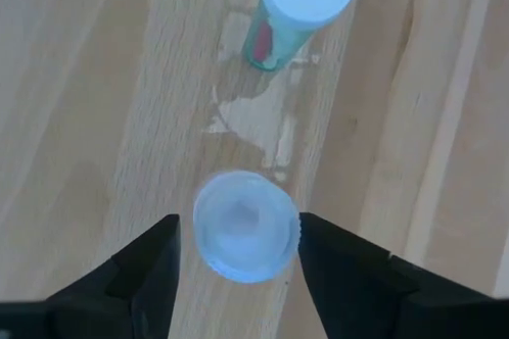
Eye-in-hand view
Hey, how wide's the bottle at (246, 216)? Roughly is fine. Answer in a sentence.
The physical width of the bottle at (246, 216) comes out to 3 cm.
